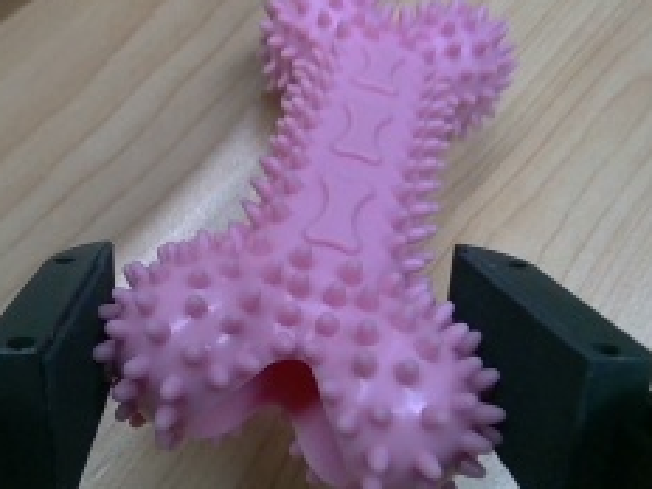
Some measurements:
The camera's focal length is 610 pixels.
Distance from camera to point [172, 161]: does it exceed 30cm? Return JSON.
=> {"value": false}
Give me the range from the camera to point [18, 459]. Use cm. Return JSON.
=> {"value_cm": 6.4}
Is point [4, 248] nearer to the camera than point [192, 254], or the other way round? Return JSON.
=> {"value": "point [192, 254]"}
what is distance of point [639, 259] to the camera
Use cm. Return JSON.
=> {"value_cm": 15.6}
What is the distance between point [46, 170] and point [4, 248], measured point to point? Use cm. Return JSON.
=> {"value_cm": 2.2}
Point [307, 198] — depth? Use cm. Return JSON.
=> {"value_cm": 8.8}
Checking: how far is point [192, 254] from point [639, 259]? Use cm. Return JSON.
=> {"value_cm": 11.8}
